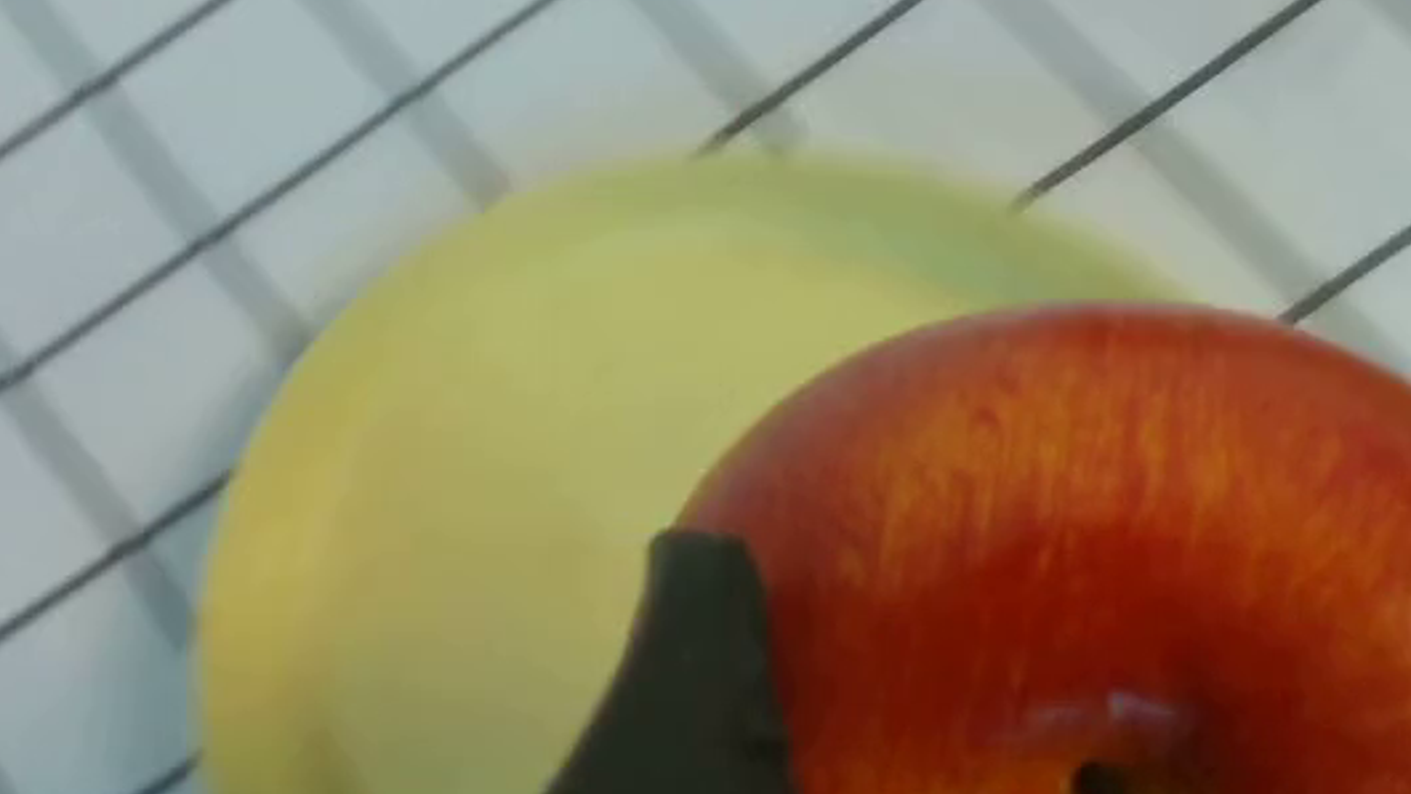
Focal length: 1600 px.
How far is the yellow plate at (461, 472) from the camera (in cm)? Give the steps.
True span ≈ 15.2 cm
Edge pixels: (209, 768), (905, 176)
Span in the image = √((905 - 209)² + (768 - 176)²) = 914 px
Depth = focal length × true span / span in the image = 1600 × 15.2 / 914 = 26.6 cm
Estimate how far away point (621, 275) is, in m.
0.282
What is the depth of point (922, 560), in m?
0.109
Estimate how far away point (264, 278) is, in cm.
30.0
